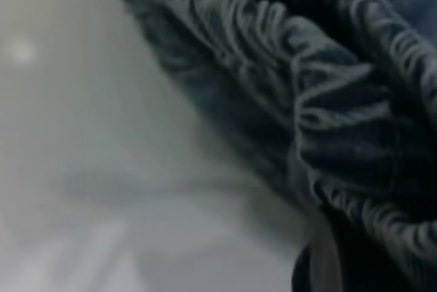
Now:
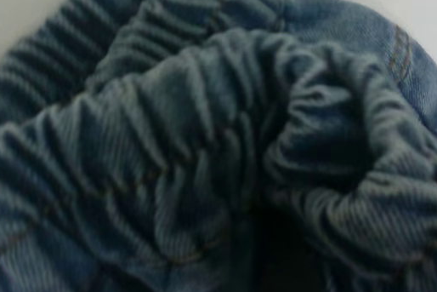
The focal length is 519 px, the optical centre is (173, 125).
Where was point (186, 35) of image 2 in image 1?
out of view
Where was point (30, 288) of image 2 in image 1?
[140, 24]
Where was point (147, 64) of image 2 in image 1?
out of view
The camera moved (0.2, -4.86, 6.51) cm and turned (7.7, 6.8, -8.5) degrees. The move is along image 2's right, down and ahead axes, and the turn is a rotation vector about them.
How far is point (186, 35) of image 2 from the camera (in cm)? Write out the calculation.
In image 1: out of view, so can't triangulate
Estimated depth ~ 13.1 cm
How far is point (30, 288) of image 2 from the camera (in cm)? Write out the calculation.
In image 1: (140, 24)
Lens distortion: small
Corrected for the turn = (140, 24) rotated by (-7.7, -6.8, 8.5) degrees = (89, 86)
Parallax in y = 86 - 288 = -202 px
Pixels from centre = 86 - 125 = -39 px
Depth = (focal length * move down - pixels from centre * move ahead) / parallax = (519 * (-4.86) - (-39) * 6.51) / (-202) = (-2522.34 - (-253.89)) / (-202) = -2268.45 / (-202) = 11.2 cm
